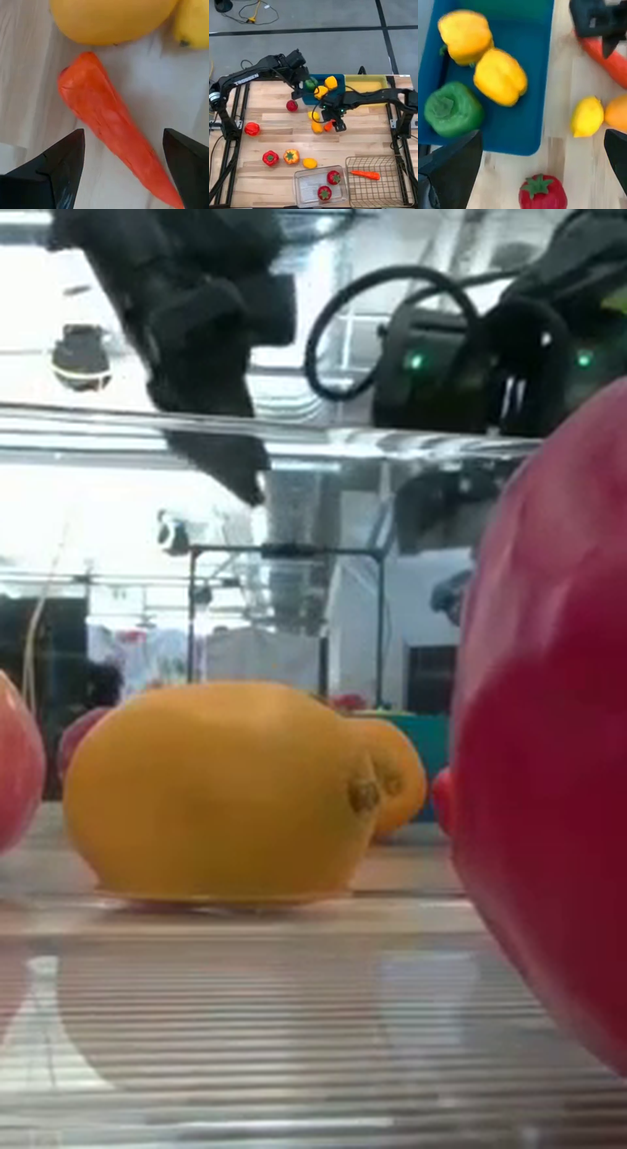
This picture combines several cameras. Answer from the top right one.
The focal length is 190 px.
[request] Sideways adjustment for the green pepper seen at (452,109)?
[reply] left 11 centimeters
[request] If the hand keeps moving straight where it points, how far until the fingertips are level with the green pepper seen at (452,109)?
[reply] about 14 centimeters
